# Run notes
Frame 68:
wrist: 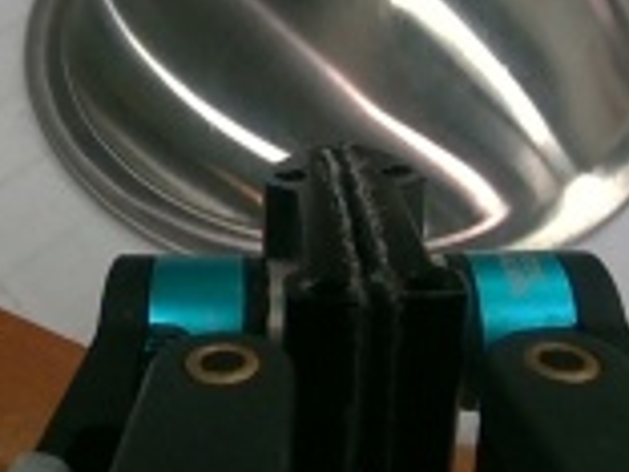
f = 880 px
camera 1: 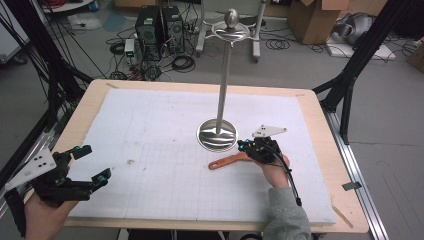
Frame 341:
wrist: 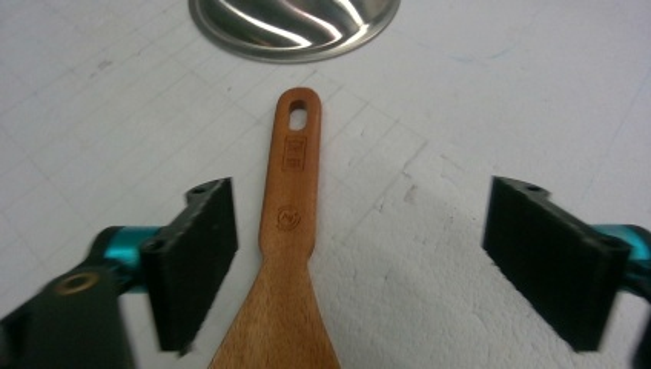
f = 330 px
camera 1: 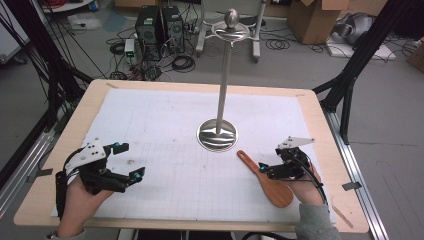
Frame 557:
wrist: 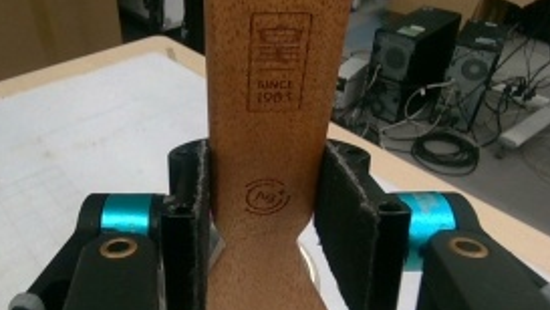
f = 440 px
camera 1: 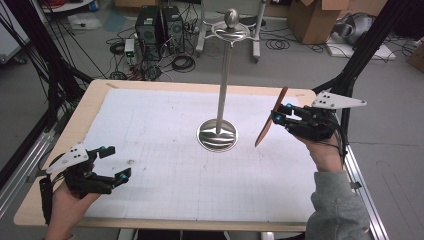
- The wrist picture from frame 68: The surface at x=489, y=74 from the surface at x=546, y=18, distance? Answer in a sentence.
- Going straight from the surface at x=489, y=74 to the surface at x=546, y=18 covers 2.3 centimetres.
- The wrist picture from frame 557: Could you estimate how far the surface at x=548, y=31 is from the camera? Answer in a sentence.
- The camera depth at the surface at x=548, y=31 is 261.0 centimetres.
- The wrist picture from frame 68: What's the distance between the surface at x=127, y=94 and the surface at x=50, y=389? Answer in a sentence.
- The vector from the surface at x=127, y=94 to the surface at x=50, y=389 has a length of 7.0 centimetres.
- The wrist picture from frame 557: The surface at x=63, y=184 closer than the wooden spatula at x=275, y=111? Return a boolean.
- False
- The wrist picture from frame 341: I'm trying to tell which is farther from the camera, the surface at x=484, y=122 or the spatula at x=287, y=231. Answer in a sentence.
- Of the surface at x=484, y=122 and the spatula at x=287, y=231, the camera is farther from the surface at x=484, y=122.
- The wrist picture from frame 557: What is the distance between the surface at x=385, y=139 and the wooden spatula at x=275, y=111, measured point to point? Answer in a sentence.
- The actual distance between the surface at x=385, y=139 and the wooden spatula at x=275, y=111 is close to 172.7 centimetres.
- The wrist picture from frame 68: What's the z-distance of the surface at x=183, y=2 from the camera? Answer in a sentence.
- From the lens, the surface at x=183, y=2 is about 19.8 centimetres away.
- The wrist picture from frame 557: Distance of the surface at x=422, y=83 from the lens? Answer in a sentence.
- Measured from the camera, the surface at x=422, y=83 is 181.1 centimetres away.
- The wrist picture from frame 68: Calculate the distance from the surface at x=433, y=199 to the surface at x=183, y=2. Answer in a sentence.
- The surface at x=433, y=199 and the surface at x=183, y=2 sit about 7.6 centimetres from each other.
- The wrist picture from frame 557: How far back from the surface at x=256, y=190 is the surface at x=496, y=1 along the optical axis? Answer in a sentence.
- Along the viewing axis, the surface at x=496, y=1 lies beyond the surface at x=256, y=190 by 230.6 centimetres.
